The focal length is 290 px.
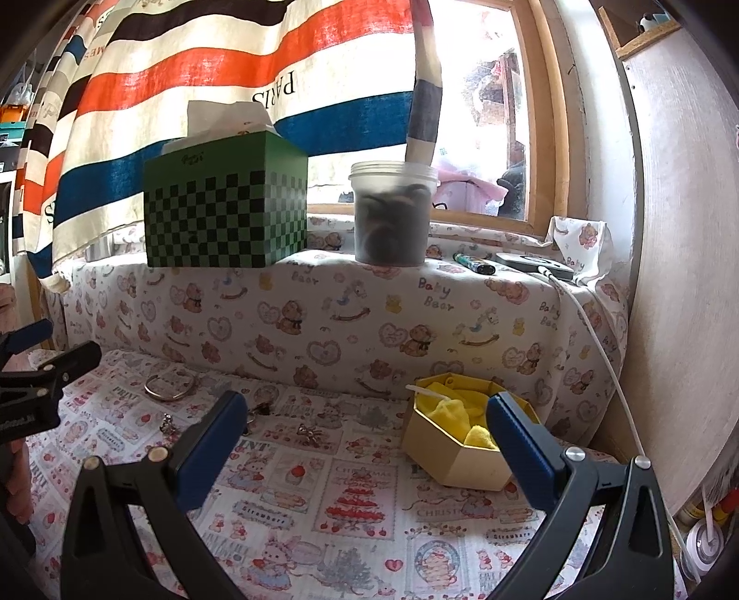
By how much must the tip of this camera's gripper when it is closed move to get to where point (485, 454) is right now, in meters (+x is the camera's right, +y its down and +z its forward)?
(0.080, 0.062, 0.036)

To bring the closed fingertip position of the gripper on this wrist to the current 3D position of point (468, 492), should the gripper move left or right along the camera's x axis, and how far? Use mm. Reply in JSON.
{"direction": "right", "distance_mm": 75}

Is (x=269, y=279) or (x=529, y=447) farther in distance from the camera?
(x=269, y=279)

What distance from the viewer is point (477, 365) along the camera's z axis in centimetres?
28.5

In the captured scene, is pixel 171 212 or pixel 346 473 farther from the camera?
pixel 171 212

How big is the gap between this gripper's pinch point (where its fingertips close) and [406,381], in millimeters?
182

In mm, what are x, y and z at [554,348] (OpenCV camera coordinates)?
(199, 40, 254)

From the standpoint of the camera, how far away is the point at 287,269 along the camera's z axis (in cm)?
27.7

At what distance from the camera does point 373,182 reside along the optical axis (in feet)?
0.837

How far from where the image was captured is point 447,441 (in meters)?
0.177

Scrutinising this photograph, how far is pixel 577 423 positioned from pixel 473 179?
41.0cm

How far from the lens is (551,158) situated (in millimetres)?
337

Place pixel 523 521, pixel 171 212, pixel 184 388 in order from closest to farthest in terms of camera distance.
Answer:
pixel 523 521 → pixel 171 212 → pixel 184 388

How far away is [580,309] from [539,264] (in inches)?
3.59

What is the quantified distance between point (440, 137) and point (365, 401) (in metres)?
0.425

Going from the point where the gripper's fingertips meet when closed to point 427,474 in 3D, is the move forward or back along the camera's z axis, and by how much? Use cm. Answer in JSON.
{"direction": "forward", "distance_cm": 6.8}

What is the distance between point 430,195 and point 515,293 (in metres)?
0.130

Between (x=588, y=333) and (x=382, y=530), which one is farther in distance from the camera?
(x=588, y=333)

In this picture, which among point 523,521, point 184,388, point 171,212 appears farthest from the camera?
point 184,388

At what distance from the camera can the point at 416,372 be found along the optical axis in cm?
29.8

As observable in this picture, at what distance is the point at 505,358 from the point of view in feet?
0.894

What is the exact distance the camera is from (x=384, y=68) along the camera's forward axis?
8.59 inches

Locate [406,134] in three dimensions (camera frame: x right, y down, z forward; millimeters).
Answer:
(39, -181, 248)

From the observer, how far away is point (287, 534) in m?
0.138

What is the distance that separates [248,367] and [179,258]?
154 mm

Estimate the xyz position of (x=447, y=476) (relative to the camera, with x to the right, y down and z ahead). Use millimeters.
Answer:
(58, 120, 175)

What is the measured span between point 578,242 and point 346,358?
33.2 cm
